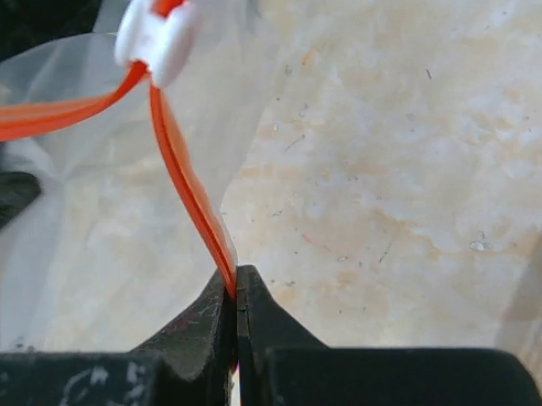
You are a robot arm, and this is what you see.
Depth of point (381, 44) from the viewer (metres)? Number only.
0.318
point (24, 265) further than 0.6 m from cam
No.
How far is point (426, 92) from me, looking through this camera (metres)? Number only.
0.300
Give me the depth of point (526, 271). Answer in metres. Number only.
0.260
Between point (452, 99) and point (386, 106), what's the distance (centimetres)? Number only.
4.3
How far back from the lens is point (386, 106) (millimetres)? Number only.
310
